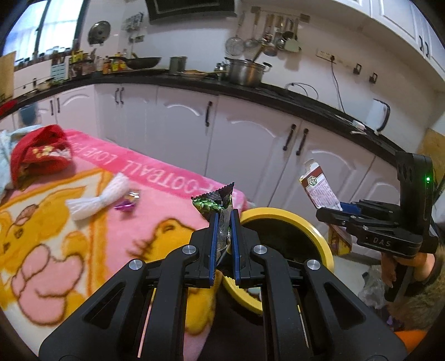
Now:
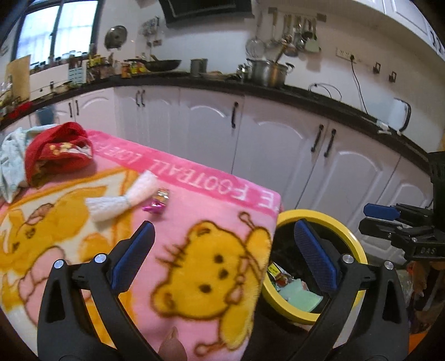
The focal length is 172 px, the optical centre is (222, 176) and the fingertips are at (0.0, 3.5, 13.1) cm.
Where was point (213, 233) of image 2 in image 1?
[177, 230]
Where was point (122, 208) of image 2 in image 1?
[98, 207]
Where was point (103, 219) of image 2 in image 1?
[81, 218]
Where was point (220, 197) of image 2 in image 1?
[185, 196]
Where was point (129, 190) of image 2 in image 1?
[104, 191]
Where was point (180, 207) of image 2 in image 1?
[149, 205]
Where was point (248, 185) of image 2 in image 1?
[213, 185]
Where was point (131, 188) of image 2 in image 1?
[106, 188]
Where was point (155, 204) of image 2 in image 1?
[126, 203]
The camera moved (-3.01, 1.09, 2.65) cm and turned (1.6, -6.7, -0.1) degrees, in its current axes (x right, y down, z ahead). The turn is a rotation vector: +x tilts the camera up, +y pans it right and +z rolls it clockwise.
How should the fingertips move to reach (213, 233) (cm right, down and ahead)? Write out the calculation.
Same point in image 1: (177, 230)
Lens distortion: too large to triangulate
Depth ≈ 24.6 cm
Right of the camera ≈ -1.3 cm
Down from the camera ≈ 8.6 cm
From the fingertips = (right, down, depth) - fingertips = (-1.3, 8.6, 24.6) - (0.0, 3.5, 13.1) = (-1.3, 5.1, 11.5) cm
Would the fingertips close on that exact spot? no
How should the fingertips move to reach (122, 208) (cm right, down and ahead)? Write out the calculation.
Same point in image 1: (98, 207)
Lens distortion: too large to triangulate
Depth ≈ 23.2 cm
Right of the camera ≈ -15.5 cm
Down from the camera ≈ 5.0 cm
From the fingertips = (right, down, depth) - fingertips = (-15.5, 5.0, 23.2) - (0.0, 3.5, 13.1) = (-15.5, 1.5, 10.1) cm
Would the fingertips close on that exact spot? no
